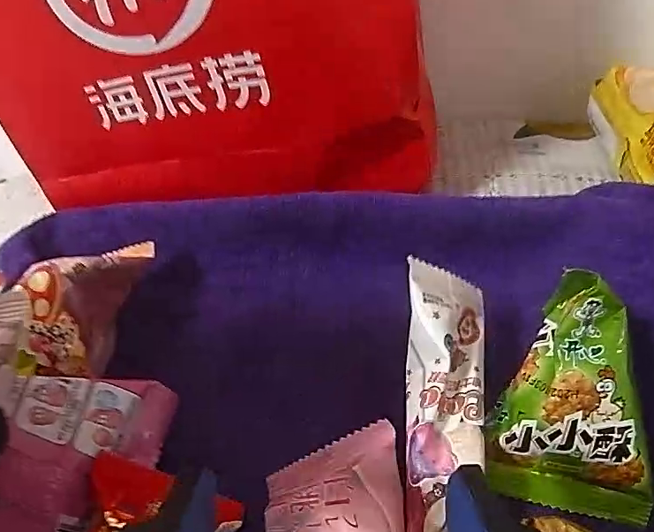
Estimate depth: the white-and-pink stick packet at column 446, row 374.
Maybe 16.3 cm.

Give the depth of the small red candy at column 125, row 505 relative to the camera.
It's 15.6 cm away.

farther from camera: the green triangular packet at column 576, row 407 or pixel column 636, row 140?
Pixel column 636, row 140 sits farther back.

